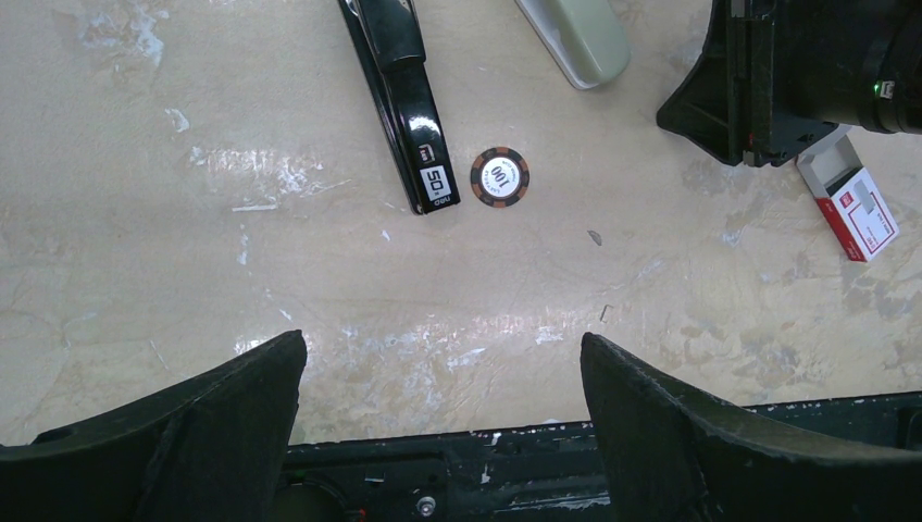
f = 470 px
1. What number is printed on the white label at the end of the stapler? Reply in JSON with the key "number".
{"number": 50}
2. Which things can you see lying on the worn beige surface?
There is a black stapler, a round poker chip, a pale green case-like object, and a small red and white box, with black equipment at the upper right.
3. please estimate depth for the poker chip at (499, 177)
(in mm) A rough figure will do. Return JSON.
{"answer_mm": 311}
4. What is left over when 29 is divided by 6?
A remainder of 5
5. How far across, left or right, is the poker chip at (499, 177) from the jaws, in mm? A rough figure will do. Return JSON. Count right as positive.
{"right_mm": 29}
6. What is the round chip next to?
The round chip is next to the end of the black stapler.
